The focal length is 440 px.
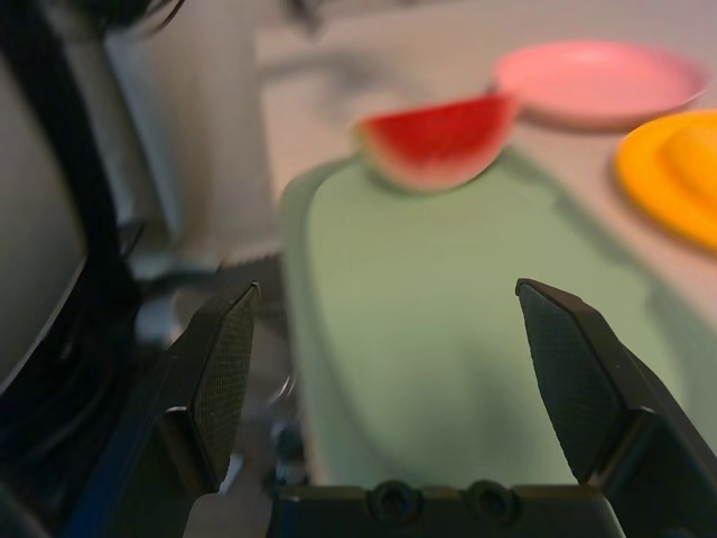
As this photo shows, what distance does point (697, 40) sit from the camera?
0.468 metres

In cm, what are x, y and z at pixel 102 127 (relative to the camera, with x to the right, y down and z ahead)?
(-57.5, -32.5, 100.6)

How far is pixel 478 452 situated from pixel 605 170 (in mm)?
237

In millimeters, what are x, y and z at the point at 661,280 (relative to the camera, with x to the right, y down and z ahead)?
(167, 7, 236)

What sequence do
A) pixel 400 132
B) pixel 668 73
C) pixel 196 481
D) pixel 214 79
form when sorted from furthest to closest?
pixel 214 79
pixel 668 73
pixel 400 132
pixel 196 481

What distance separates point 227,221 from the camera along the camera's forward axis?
1208 mm

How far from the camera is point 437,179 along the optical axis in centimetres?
29.6

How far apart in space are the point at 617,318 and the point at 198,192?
1.081 metres

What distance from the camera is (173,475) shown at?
79 millimetres

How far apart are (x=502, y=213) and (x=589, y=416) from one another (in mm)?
218

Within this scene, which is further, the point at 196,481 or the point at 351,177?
the point at 351,177

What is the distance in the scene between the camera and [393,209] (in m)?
0.302

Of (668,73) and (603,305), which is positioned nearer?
(603,305)

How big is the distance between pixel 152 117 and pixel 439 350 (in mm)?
1006

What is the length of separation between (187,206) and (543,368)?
1168 millimetres

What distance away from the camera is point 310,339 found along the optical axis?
0.744ft

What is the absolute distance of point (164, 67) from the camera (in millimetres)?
940

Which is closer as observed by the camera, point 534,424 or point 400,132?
point 534,424

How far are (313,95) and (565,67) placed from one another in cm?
25.5

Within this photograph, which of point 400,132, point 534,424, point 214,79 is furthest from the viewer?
point 214,79

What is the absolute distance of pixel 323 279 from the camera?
25.7 cm

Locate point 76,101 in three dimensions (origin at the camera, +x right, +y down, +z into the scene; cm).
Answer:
(-37.0, -22.4, 58.5)

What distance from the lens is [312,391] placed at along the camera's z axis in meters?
0.205
